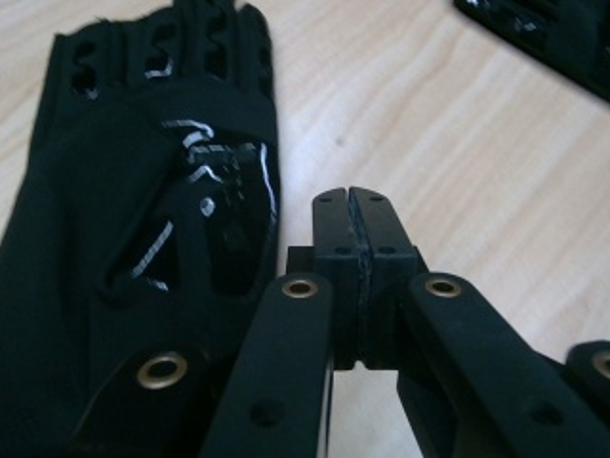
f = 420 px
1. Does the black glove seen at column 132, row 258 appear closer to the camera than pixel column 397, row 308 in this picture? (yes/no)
No
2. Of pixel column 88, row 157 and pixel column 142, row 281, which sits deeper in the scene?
Pixel column 88, row 157
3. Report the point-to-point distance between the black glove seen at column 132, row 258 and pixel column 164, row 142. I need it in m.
0.050 meters
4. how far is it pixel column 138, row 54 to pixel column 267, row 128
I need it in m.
0.070 meters
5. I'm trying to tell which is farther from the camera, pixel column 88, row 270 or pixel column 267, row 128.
Pixel column 267, row 128
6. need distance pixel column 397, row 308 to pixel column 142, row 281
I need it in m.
0.091 meters
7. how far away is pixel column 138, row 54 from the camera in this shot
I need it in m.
0.186 meters
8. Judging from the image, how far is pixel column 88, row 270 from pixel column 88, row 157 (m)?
0.050 meters
